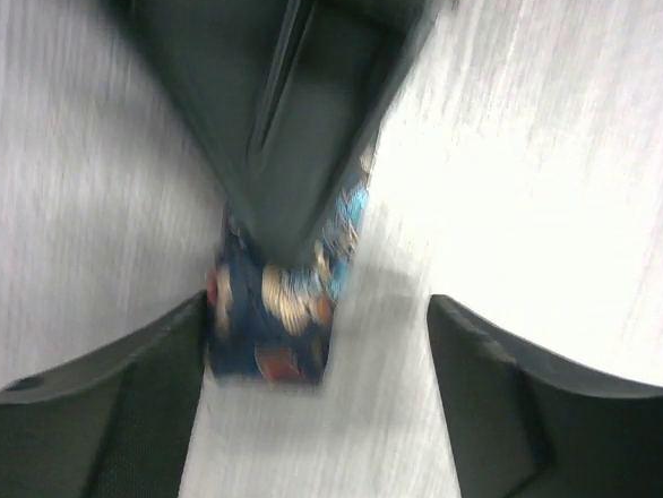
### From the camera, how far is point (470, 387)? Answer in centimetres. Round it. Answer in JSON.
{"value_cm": 11}

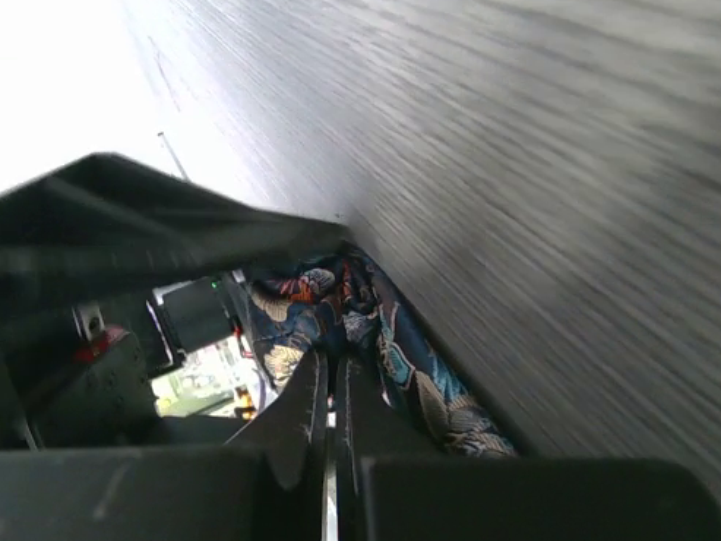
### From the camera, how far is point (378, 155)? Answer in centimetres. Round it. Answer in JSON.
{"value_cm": 12}

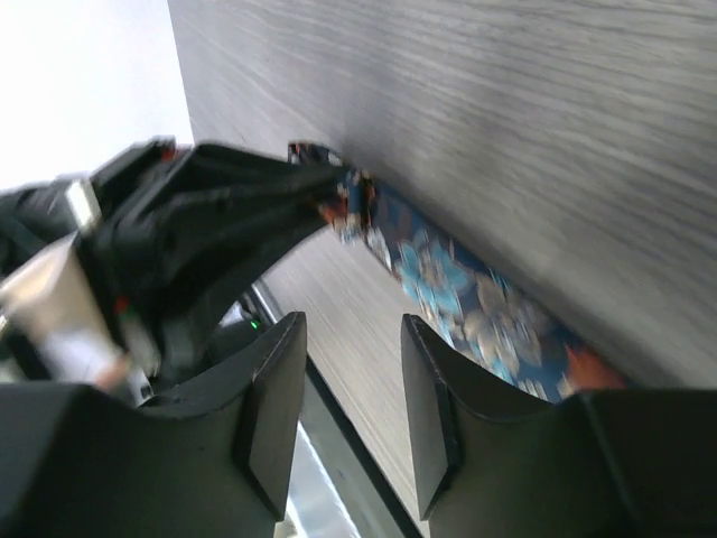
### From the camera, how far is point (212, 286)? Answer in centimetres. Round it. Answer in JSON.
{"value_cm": 18}

